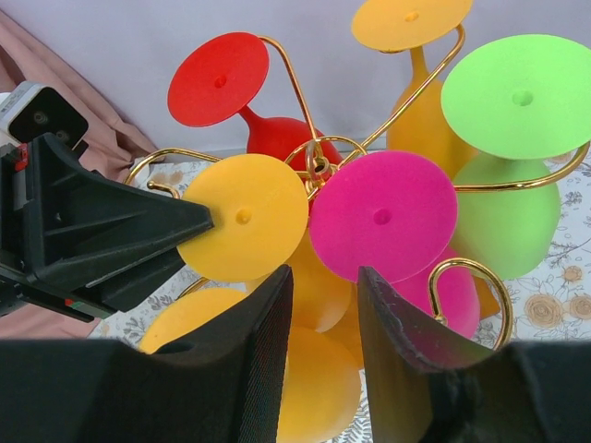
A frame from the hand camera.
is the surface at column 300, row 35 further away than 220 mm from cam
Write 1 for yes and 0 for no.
1
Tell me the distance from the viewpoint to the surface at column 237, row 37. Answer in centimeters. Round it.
27 cm
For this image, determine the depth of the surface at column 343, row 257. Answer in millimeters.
189 mm
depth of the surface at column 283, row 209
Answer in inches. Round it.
8 in
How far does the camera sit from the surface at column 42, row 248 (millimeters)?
199 mm
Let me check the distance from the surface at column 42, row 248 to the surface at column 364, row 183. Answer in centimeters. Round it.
16 cm
